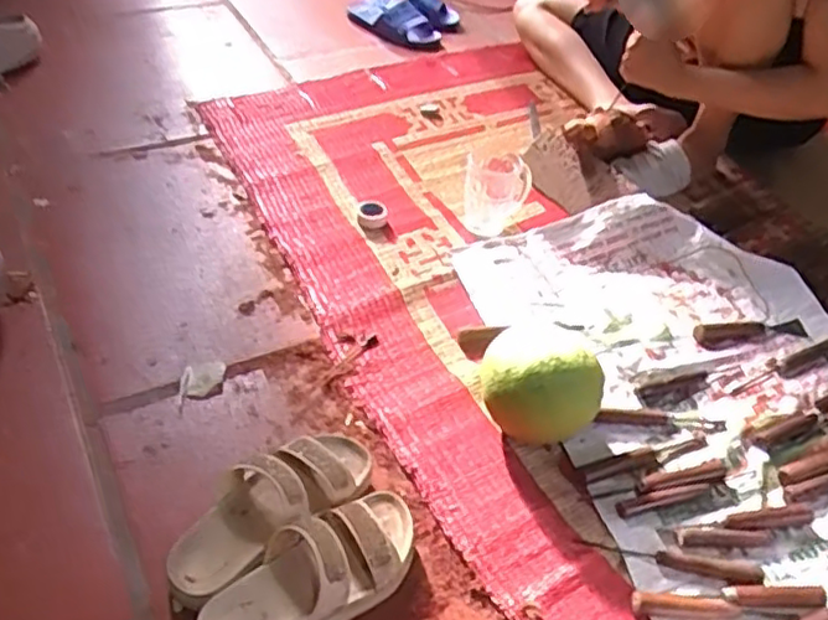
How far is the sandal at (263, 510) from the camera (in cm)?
76.7
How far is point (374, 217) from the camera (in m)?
1.161
